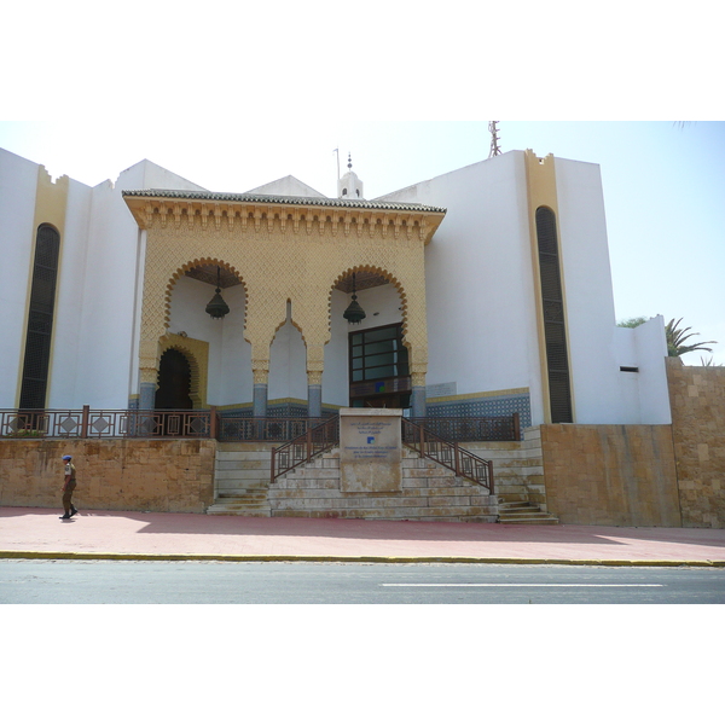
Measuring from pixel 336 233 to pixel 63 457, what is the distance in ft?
27.4

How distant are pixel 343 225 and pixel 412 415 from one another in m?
5.22

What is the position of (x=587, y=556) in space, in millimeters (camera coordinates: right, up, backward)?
(3199, -2753, -8727)

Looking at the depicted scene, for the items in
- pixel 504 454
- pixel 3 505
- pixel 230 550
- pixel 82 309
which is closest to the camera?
pixel 230 550

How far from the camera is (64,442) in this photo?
496 inches

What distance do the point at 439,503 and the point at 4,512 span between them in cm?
824

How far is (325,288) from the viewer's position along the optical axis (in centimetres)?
1569

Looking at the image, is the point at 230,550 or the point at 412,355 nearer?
the point at 230,550

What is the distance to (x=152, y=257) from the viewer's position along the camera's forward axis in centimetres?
1502

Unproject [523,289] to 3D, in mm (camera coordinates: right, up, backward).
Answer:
(4141, 1877, -15781)

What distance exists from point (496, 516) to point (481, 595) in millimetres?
7345

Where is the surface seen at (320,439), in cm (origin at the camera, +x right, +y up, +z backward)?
(-91, -167, -1339)

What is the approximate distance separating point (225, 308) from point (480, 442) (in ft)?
24.8

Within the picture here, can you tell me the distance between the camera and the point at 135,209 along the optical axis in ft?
50.1

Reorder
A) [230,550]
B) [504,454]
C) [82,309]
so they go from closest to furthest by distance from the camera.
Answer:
[230,550]
[504,454]
[82,309]

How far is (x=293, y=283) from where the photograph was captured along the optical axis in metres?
15.5

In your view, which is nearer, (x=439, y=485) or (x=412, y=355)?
(x=439, y=485)

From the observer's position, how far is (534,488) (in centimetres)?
1402

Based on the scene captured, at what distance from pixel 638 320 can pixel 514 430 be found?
2245 cm

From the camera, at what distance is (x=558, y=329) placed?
15844 millimetres

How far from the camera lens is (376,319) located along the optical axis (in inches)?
742

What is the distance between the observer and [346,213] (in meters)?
15.8

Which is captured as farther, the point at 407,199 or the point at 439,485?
the point at 407,199
